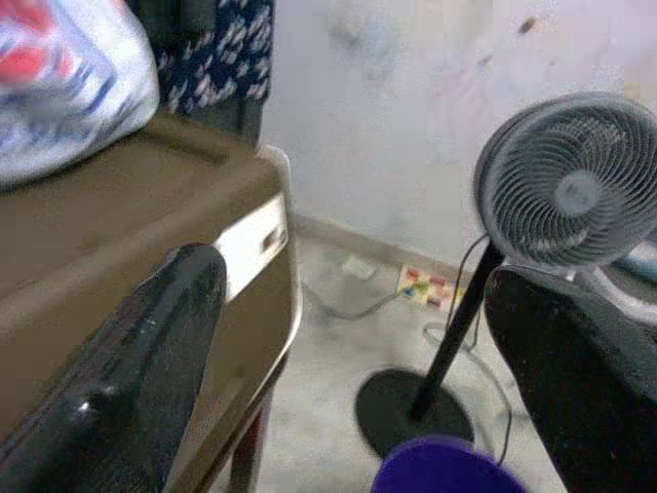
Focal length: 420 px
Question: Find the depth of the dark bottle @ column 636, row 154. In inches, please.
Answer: can't see any dark bottle

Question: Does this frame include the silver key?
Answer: no

Question: The point at column 98, row 253 is how far from the camera in inches?
Answer: 8.5 inches

Question: depth from camera for the point at column 155, row 211
In inches, please.
Answer: 10.4 inches

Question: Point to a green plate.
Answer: not in view

Question: Guess how far the brown trunk @ column 124, row 257 is from the lens. In inches, please.
Answer: 8.7 inches

